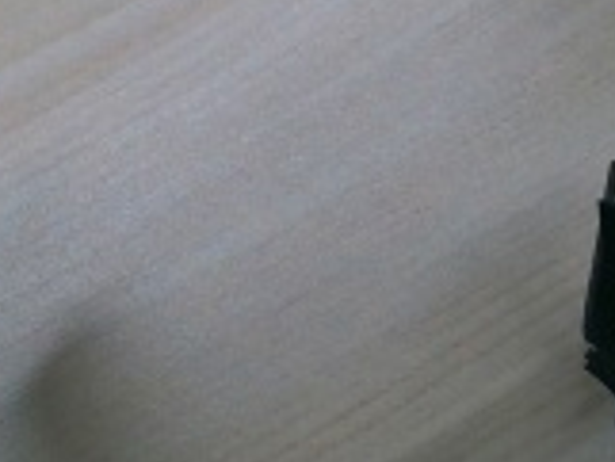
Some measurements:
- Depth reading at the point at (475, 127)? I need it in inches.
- approx. 5.0in
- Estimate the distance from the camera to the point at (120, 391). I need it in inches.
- approx. 4.6in
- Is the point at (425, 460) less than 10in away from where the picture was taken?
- yep
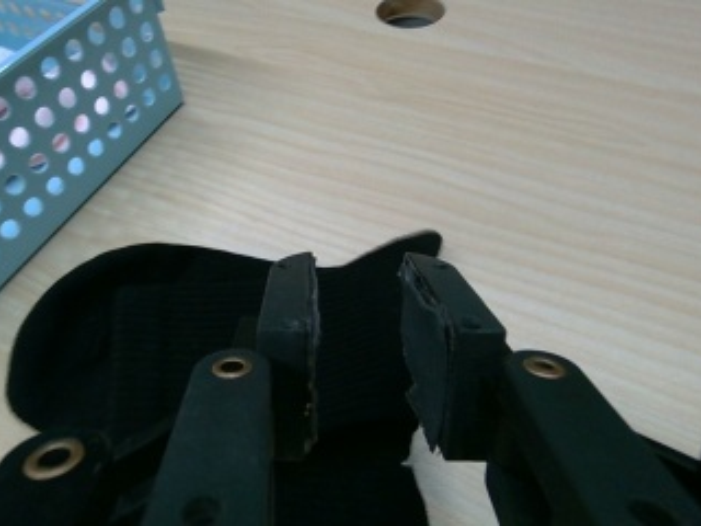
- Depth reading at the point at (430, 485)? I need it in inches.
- approx. 6.6in
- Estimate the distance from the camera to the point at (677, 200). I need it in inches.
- approx. 9.3in
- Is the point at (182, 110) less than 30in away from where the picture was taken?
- yep
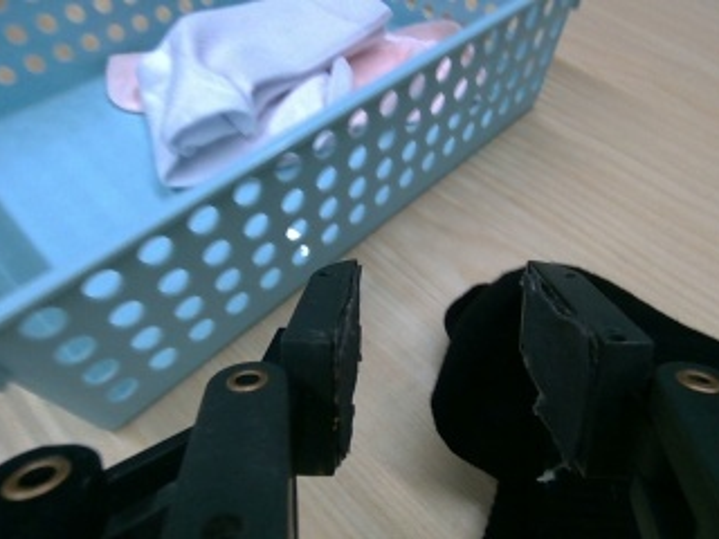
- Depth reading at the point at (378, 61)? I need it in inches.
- approx. 11.0in
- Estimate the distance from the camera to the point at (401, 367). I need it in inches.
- approx. 7.3in
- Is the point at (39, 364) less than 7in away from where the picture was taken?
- yep
